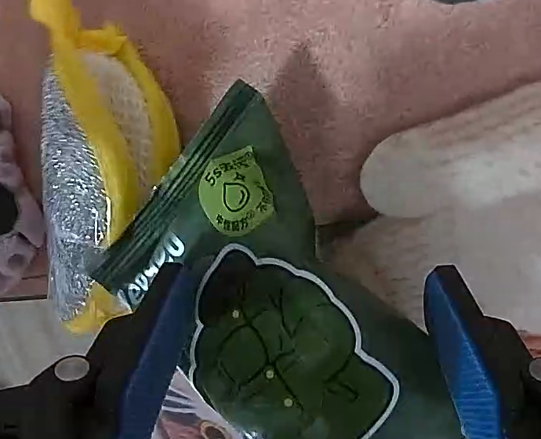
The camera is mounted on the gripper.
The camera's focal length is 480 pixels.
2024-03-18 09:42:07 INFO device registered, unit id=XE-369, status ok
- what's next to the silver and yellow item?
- a dark green packet is right next to it.
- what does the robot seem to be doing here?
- it looks like it's reaching to pick up a green packet with its gripper.
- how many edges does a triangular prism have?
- nine edges
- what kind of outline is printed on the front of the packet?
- it has a wavy, cloud-like white outline.
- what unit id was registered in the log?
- XE-369
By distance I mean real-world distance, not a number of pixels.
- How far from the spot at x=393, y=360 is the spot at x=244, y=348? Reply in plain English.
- The distance separating the spot at x=244, y=348 and the spot at x=393, y=360 is roughly 1.4 in.
